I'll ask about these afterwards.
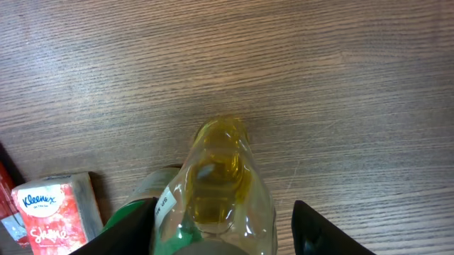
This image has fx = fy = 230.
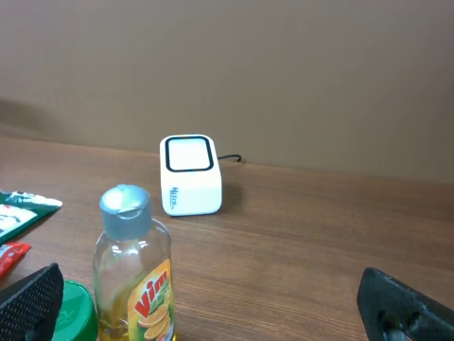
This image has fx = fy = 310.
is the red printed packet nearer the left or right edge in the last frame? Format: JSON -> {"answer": "left"}
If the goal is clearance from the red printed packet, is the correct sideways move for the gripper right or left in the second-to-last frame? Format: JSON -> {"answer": "right"}
